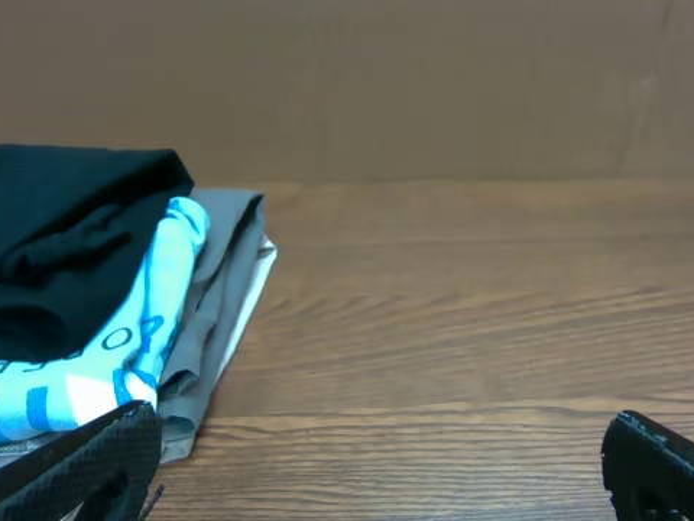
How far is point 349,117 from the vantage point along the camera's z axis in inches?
22.49

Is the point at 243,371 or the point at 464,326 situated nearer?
the point at 243,371

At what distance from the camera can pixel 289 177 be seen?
617 mm

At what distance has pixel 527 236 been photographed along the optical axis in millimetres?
485

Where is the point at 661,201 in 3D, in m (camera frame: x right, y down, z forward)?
(0.388, -0.072, 0.545)

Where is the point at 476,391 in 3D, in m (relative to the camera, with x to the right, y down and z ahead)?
(0.088, 0.089, 0.312)

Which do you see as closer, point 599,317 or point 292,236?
point 599,317

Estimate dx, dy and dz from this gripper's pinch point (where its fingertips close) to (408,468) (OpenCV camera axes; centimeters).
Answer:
(2.8, 8.6, 17.3)

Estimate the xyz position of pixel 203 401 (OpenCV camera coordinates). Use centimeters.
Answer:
(-8.4, 8.3, 28.2)

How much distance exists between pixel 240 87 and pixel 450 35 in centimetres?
24.5

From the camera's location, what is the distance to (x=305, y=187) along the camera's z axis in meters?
0.605

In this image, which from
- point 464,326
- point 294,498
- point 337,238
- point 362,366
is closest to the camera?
point 294,498

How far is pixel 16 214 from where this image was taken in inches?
11.02

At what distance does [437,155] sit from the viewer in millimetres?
598

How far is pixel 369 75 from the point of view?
541 millimetres

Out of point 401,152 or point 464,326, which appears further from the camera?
point 401,152

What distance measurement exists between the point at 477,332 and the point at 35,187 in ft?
1.037

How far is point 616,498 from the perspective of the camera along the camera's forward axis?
0.087 meters

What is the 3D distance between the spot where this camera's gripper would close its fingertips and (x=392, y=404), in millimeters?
222

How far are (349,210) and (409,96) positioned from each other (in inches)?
6.13

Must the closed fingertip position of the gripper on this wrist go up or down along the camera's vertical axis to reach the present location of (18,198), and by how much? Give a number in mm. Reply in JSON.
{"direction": "up", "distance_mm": 70}

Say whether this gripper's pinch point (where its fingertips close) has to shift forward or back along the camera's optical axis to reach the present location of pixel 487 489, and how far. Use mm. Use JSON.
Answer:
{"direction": "forward", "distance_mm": 158}

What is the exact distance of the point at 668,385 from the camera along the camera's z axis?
1.004ft

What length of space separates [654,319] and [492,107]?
0.315 meters

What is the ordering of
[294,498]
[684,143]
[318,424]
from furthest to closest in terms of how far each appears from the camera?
[684,143]
[318,424]
[294,498]

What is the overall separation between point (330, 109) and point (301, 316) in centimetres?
28.7

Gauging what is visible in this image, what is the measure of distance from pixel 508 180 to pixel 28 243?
20.59 inches
